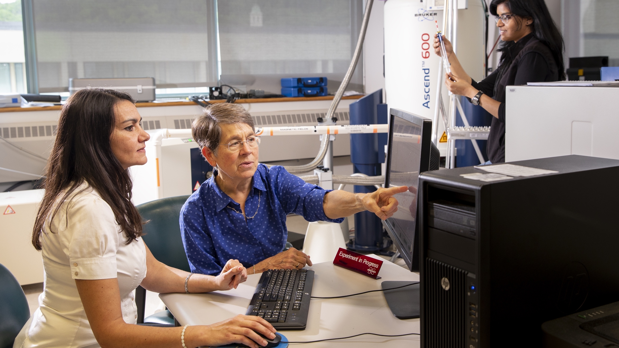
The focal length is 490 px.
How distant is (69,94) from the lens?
390 cm

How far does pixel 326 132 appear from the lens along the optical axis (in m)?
2.65

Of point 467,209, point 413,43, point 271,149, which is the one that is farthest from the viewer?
point 271,149

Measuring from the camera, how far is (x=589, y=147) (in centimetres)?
100

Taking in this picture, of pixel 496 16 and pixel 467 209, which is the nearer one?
pixel 467 209

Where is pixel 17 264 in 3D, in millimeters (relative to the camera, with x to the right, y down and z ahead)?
(-1628, 506, 2736)

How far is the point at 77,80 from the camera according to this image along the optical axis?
3.47 m

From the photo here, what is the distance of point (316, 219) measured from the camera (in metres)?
1.48

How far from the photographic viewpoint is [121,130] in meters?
1.18

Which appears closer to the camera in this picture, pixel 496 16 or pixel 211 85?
pixel 496 16

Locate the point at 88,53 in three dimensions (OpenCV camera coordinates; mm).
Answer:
(-1763, -964, 3908)

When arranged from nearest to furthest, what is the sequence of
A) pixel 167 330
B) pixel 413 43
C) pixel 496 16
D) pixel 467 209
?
pixel 467 209 → pixel 167 330 → pixel 496 16 → pixel 413 43

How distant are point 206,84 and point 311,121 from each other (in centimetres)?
98

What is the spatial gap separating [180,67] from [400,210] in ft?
11.4

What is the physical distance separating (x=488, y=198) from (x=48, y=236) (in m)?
0.95

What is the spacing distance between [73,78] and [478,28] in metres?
2.99

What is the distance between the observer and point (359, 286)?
124cm

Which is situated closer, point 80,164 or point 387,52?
point 80,164

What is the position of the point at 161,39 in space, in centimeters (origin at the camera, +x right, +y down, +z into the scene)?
(-124, -113, 411)

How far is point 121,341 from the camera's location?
40.3 inches

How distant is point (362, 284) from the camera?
1.25 metres

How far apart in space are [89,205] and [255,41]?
3560 mm

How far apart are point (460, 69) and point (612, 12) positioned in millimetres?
1981
